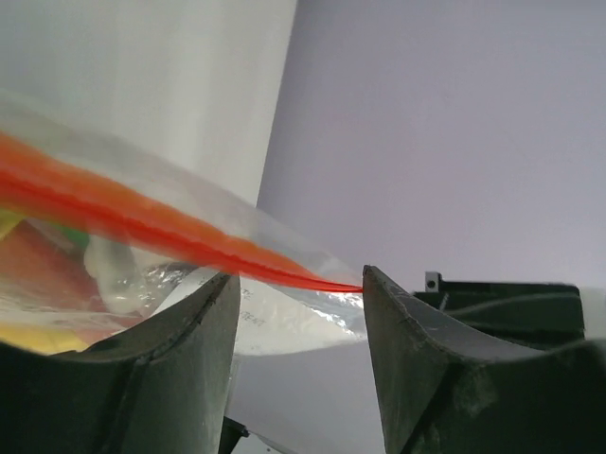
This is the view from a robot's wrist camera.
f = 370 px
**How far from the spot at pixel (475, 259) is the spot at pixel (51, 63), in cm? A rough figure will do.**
66 centimeters

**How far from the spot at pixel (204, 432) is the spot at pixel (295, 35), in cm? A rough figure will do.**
73 centimeters

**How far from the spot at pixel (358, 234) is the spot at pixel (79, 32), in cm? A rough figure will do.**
55 centimeters

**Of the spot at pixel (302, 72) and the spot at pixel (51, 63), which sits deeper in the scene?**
the spot at pixel (302, 72)

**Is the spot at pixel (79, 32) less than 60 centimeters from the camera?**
yes

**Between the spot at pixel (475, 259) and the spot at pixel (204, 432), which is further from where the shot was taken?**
the spot at pixel (475, 259)

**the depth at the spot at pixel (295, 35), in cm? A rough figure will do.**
69 centimeters

